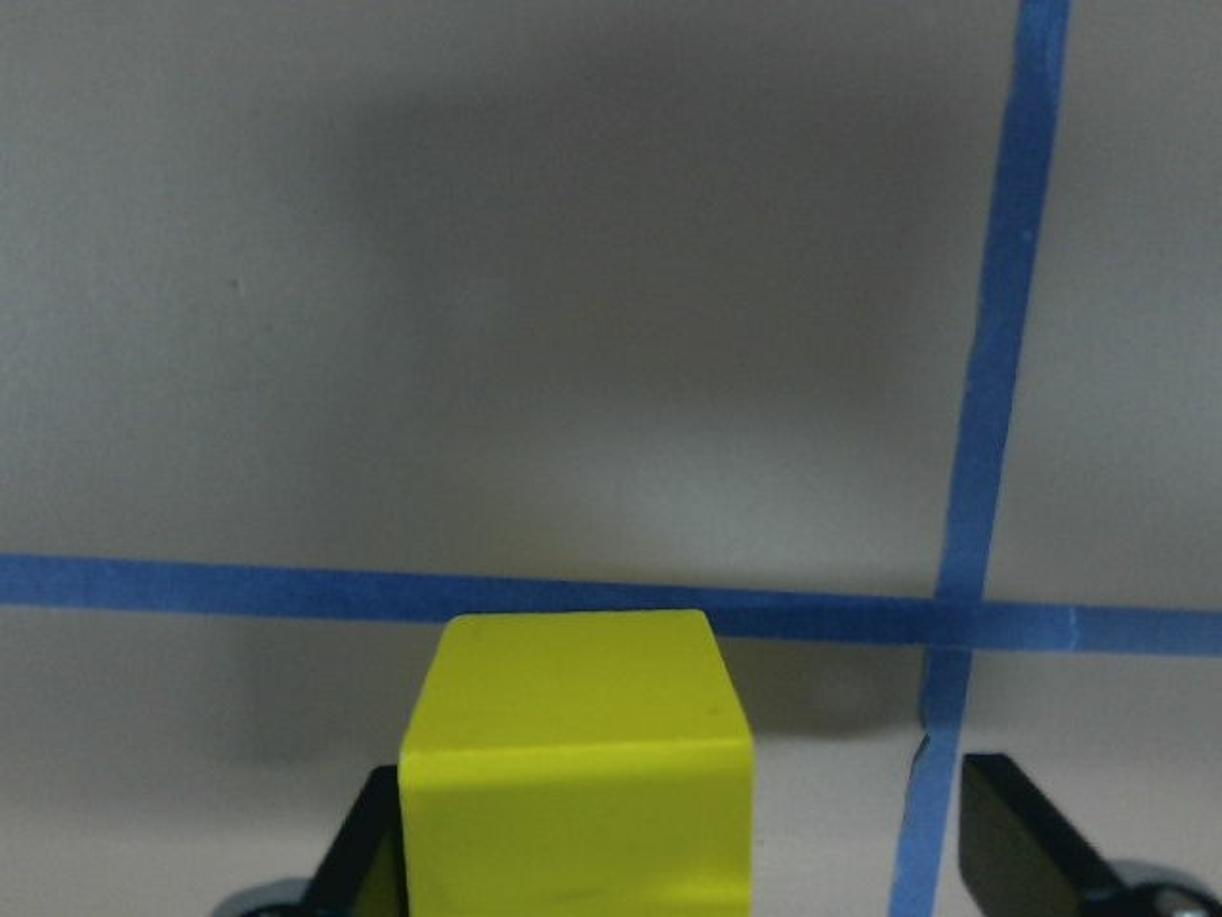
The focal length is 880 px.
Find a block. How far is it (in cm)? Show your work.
Location: (579, 759)
Opposite edges: (400, 764), (753, 764)
Size in the image = 753 - 400 = 353 px
Real size ≈ 4.9 cm
Depth = focal length · real size / size in the image = 880 · 4.9 / 353 = 12.2 cm
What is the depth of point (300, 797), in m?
0.18
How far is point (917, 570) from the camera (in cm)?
17.8
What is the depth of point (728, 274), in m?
0.17
